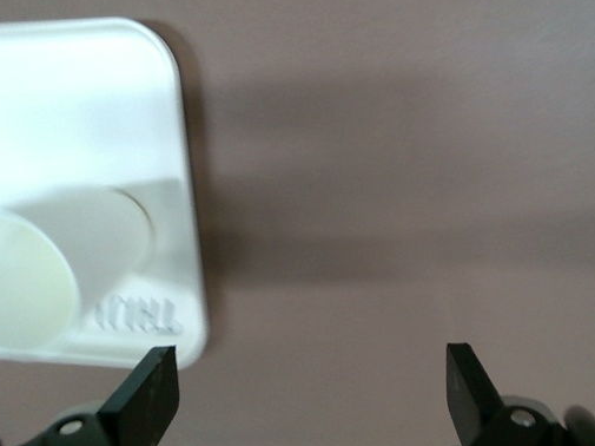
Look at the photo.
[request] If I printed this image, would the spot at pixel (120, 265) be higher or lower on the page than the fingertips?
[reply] higher
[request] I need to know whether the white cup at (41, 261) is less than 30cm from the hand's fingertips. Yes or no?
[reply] yes
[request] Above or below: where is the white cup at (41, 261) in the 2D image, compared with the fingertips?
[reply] above
